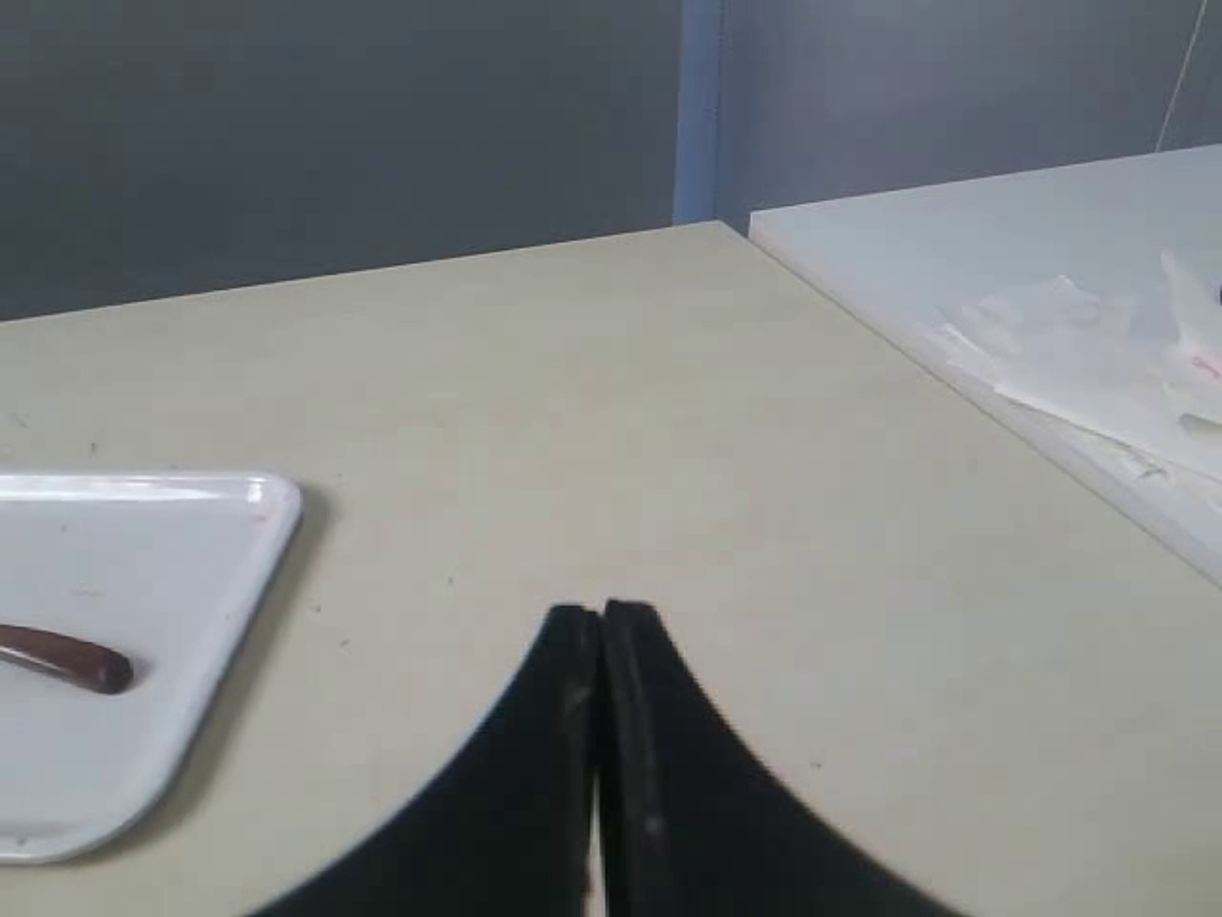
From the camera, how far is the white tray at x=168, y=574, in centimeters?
~40.1 cm
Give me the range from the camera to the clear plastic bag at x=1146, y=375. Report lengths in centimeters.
~49.9 cm
